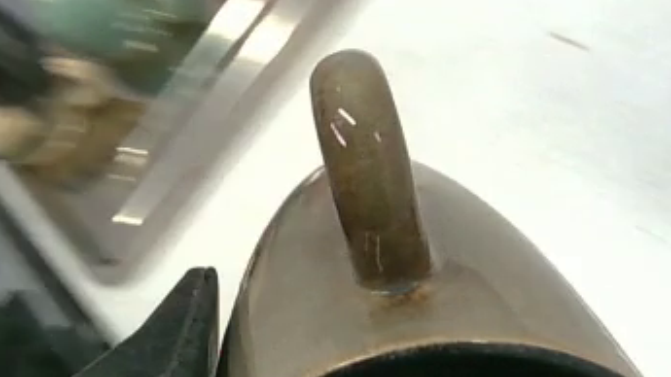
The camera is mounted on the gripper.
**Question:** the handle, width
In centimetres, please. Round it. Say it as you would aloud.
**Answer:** One centimetre

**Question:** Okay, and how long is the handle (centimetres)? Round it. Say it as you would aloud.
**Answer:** Three centimetres

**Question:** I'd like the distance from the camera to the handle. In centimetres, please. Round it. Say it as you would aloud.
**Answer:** Nine centimetres

